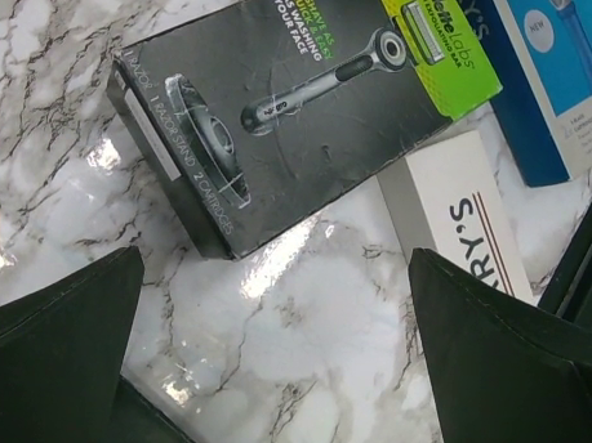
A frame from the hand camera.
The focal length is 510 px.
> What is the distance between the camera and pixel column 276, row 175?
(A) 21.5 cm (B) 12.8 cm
(A)
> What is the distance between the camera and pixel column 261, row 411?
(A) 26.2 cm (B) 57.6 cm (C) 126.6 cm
(A)
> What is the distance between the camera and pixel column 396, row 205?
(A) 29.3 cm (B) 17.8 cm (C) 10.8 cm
(A)
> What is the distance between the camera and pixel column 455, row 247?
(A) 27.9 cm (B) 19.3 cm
(A)
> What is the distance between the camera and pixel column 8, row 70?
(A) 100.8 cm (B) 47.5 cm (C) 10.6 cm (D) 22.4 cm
(D)
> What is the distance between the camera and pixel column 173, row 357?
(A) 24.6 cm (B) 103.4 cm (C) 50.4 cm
(A)
